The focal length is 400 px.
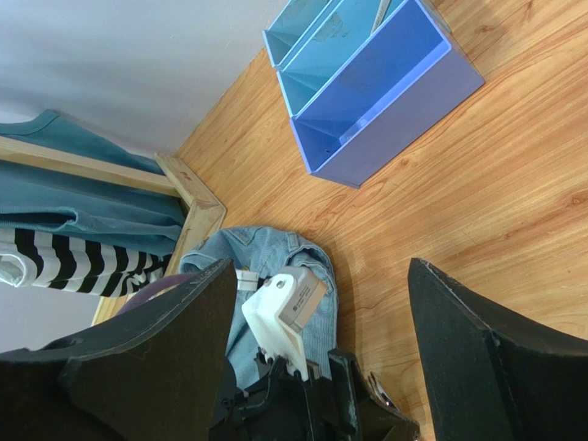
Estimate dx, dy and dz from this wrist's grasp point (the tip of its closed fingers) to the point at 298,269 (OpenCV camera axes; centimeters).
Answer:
(-0.6, 1.9, 13.7)

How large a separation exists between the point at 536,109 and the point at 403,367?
0.249 metres

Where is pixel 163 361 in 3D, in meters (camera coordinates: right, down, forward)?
(-0.027, 0.029, 0.084)

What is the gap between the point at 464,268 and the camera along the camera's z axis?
0.327 m

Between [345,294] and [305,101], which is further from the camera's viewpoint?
[305,101]

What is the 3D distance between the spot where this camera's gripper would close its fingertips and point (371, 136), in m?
0.238

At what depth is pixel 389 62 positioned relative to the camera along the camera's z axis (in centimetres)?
38.1

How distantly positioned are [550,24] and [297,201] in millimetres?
318

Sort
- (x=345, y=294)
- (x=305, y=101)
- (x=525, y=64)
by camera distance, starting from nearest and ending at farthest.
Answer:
1. (x=525, y=64)
2. (x=345, y=294)
3. (x=305, y=101)

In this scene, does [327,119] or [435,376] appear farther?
[327,119]

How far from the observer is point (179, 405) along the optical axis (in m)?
0.092

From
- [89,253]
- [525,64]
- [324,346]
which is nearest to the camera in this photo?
[525,64]

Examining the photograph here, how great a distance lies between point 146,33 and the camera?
586mm

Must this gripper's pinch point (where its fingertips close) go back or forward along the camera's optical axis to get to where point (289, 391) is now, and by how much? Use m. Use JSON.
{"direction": "forward", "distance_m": 0.122}

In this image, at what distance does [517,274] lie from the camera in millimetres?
294

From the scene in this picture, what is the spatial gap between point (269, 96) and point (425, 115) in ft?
1.005

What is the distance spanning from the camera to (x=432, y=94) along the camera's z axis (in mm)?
330

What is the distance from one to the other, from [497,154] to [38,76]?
656 millimetres

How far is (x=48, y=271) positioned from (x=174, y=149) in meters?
0.415

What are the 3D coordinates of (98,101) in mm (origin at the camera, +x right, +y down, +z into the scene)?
(-324, -200, 680)

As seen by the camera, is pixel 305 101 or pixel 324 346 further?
pixel 305 101

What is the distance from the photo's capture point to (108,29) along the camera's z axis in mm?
572

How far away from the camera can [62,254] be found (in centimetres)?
49.7

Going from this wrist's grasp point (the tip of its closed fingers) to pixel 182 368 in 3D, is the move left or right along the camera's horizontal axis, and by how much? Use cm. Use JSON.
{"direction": "left", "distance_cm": 3.6}

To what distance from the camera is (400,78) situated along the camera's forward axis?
1.327 ft

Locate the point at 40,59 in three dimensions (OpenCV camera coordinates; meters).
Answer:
(-0.367, -0.235, 0.596)

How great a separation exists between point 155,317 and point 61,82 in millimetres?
682
